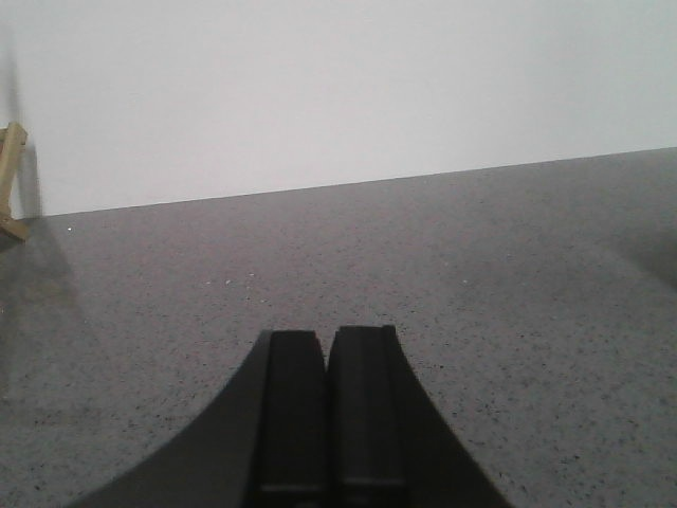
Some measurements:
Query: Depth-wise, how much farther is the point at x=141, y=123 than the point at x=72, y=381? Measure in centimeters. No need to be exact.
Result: 32 cm
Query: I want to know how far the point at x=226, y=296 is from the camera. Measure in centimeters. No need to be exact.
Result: 43 cm
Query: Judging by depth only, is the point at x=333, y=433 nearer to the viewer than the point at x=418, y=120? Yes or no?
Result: yes
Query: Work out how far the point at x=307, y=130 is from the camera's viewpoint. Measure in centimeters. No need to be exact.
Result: 67 cm
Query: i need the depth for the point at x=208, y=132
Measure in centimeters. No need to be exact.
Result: 66 cm
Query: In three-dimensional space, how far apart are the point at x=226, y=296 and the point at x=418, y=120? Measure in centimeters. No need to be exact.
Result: 37 cm
